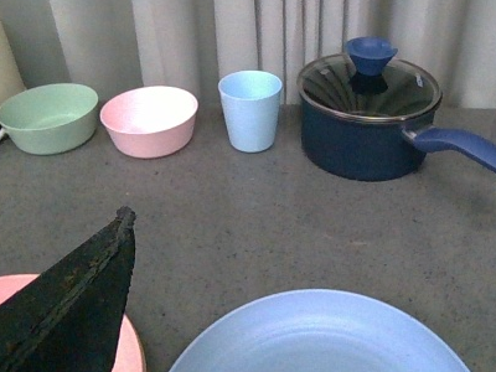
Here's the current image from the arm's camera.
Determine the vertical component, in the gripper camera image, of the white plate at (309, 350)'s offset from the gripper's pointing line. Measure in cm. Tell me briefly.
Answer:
About 26.7 cm down.
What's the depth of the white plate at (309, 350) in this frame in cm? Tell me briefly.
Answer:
The camera is 37.2 cm from the white plate at (309, 350).
